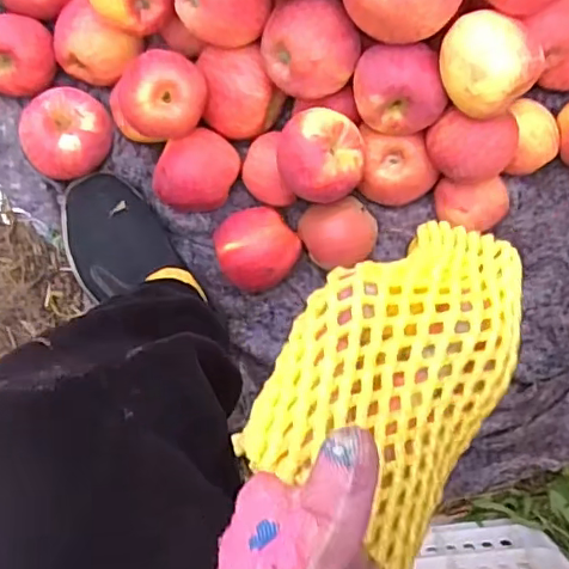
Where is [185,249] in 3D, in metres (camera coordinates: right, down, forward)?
(-0.102, -0.036, 0.687)

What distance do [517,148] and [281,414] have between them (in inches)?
17.56

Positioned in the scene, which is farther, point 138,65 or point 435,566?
point 435,566

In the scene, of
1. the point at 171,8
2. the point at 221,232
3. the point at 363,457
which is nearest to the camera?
the point at 363,457

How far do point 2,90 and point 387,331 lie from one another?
21.22 inches

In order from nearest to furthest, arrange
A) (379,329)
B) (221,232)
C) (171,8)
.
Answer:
(379,329) < (171,8) < (221,232)

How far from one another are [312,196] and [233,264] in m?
0.109

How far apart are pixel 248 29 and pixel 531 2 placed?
224 mm

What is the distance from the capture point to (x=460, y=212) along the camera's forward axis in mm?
618

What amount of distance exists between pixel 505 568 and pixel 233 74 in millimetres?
519

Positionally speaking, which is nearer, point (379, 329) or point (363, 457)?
point (363, 457)

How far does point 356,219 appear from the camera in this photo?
24.88 inches

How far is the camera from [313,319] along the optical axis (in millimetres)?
249

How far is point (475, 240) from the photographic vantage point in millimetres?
283

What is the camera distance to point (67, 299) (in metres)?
0.668

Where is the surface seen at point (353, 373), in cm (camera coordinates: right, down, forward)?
(2.5, 3.2, 24.1)

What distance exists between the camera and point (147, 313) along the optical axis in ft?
1.505

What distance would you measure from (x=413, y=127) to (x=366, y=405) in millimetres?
377

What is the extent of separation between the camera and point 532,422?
0.682 meters

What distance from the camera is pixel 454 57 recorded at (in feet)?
1.650

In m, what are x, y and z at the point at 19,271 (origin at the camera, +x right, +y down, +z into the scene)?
(-0.267, -0.013, 0.668)

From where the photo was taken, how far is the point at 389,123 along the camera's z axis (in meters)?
0.565

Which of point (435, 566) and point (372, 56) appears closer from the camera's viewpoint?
point (372, 56)
